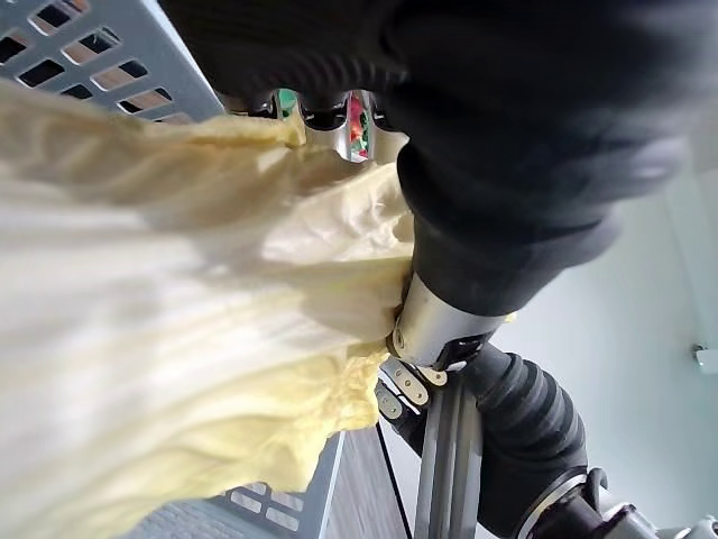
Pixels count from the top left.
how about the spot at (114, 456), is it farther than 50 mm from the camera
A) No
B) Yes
B)
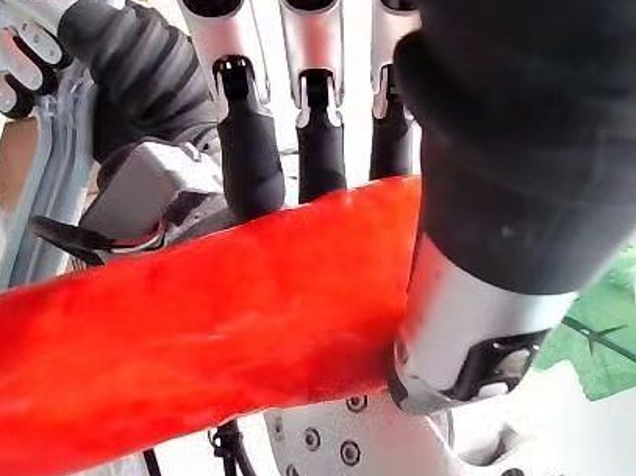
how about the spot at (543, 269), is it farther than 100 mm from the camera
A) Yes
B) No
B)
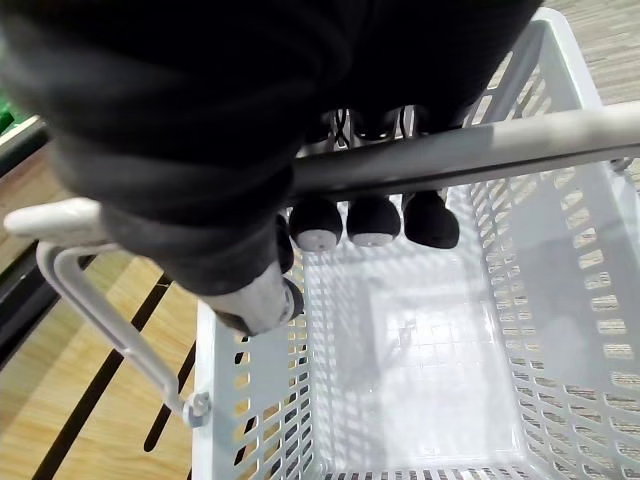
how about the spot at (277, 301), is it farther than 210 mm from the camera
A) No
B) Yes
A)
